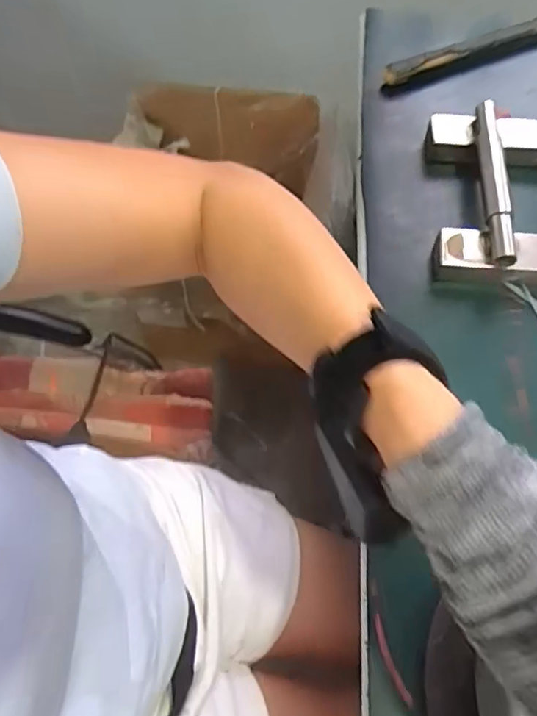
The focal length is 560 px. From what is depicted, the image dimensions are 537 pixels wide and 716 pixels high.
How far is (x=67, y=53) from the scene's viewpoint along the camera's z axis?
1212mm

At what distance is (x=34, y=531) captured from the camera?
0.27 metres

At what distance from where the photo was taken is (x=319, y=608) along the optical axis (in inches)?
22.85

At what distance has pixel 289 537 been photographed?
22.00 inches

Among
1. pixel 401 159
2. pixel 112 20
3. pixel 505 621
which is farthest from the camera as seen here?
pixel 112 20

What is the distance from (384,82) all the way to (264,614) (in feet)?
1.77

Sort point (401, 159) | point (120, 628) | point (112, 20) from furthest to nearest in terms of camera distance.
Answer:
point (112, 20), point (401, 159), point (120, 628)

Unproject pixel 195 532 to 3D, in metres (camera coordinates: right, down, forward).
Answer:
(-0.067, 0.166, 0.556)

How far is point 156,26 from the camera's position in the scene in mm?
1078

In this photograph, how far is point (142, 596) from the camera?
0.42m

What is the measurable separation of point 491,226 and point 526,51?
0.28 m

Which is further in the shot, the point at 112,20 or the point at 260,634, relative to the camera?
the point at 112,20

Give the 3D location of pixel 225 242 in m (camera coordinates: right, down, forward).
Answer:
(-0.022, -0.061, 0.290)

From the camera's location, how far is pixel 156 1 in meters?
1.01

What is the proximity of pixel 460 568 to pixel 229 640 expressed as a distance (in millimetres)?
410

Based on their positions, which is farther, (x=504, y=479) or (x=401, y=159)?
(x=401, y=159)

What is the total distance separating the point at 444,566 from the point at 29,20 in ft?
4.33

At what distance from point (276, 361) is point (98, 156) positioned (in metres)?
0.98

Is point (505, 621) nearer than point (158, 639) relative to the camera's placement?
Yes

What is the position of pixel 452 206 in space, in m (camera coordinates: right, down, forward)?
(0.177, -0.145, 0.511)

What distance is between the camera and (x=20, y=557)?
10.36 inches

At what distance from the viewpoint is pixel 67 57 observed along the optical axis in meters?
1.22
